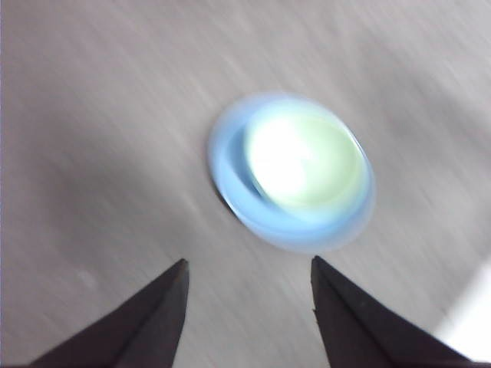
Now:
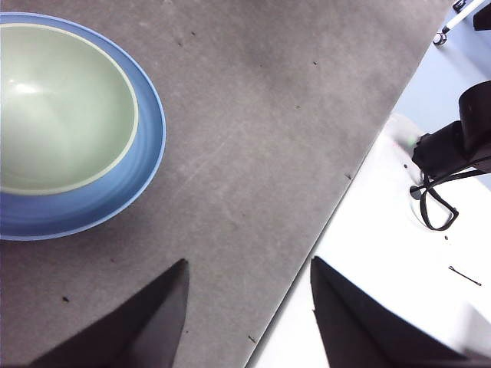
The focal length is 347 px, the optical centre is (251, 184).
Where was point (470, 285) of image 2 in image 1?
out of view
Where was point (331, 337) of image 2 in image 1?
on the gripper
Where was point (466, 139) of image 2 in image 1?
out of view
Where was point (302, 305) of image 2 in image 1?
out of view
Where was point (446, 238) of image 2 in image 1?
out of view
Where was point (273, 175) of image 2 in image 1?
hidden
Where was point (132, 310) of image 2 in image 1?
on the gripper
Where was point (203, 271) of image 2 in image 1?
out of view
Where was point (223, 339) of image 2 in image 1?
out of view
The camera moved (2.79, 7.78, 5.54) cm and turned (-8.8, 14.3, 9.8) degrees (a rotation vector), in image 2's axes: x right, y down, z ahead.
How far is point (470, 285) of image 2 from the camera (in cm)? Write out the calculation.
Match in image 1: out of view, so can't triangulate
Depth ≈ 45.4 cm
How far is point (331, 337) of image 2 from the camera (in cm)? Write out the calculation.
Match in image 1: it moves with the camera, so can't triangulate
Depth ≈ 10.0 cm
